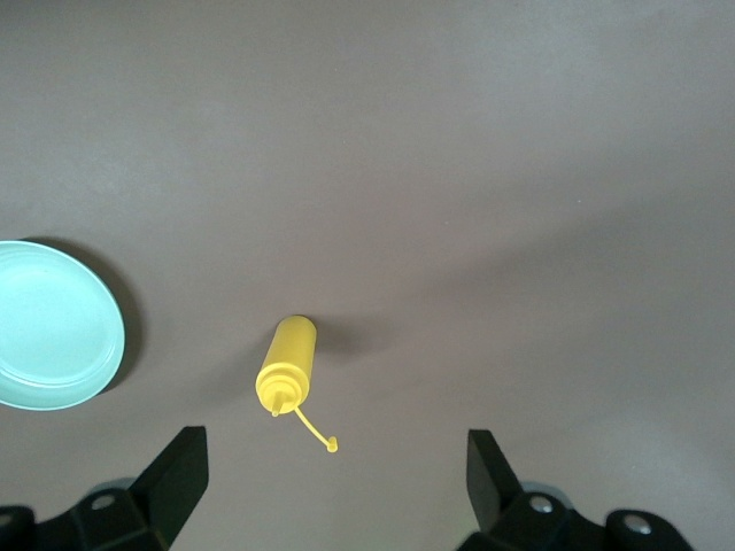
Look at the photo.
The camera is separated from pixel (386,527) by 61 cm.
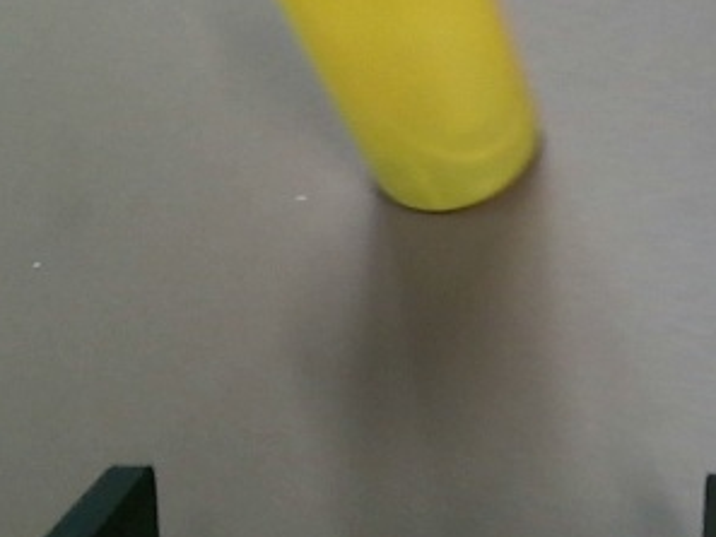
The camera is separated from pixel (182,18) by 33 cm.
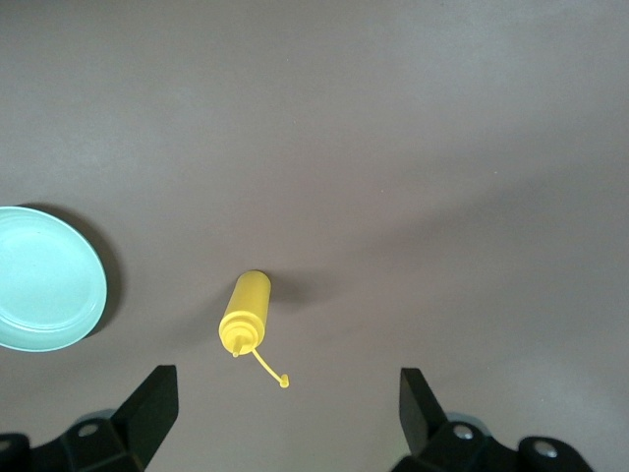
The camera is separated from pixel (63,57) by 44 cm.
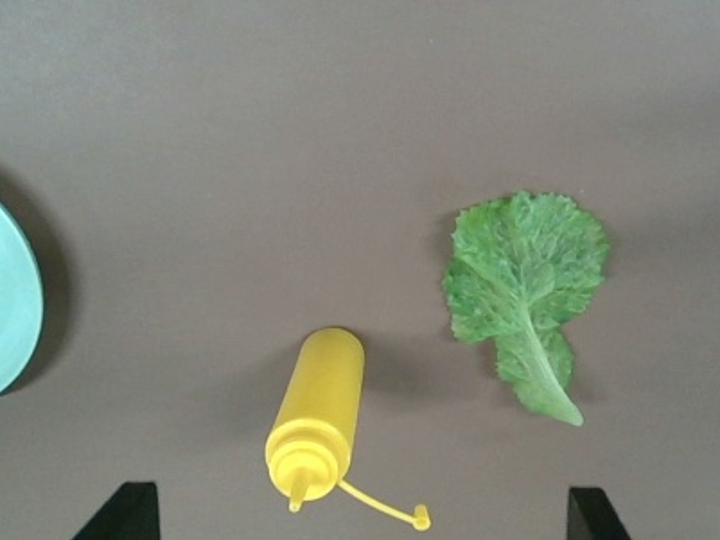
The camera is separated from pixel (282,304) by 51 cm.
